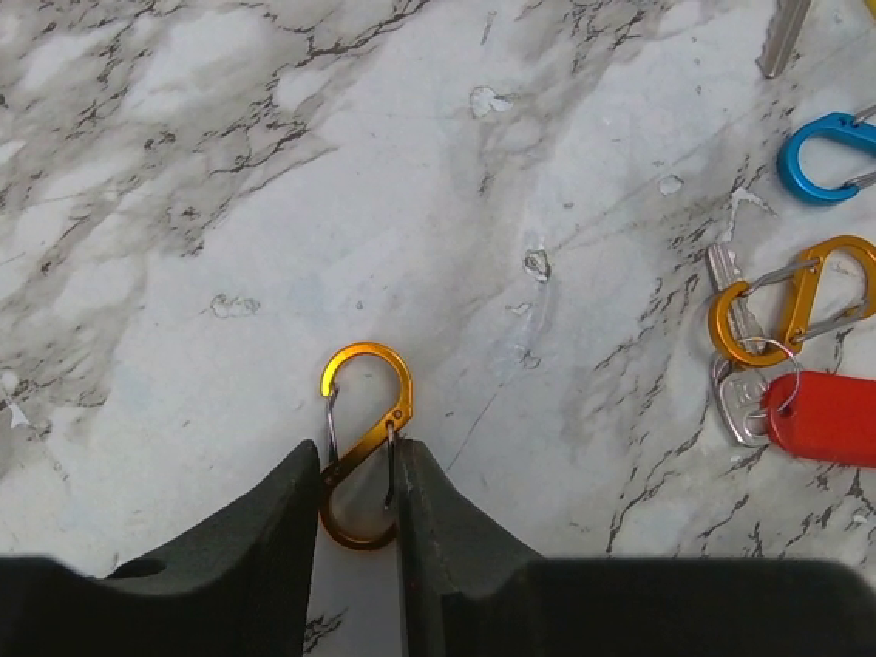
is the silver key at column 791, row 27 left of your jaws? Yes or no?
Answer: No.
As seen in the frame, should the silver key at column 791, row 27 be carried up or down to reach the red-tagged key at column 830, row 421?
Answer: Down.
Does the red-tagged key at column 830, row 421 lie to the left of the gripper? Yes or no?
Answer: No.
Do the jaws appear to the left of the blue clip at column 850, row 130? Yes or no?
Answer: Yes.
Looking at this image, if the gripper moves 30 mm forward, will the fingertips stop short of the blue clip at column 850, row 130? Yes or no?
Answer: Yes.
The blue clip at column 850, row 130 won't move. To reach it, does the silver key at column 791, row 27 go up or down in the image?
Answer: Down.
